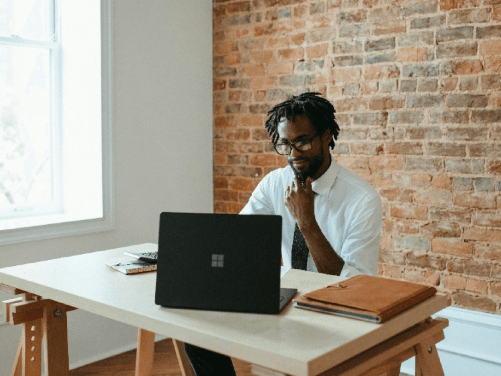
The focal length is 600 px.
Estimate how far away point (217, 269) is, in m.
1.544
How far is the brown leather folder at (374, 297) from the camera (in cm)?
156.4
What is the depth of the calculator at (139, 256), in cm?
208.2
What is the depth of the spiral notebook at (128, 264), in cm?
200.4
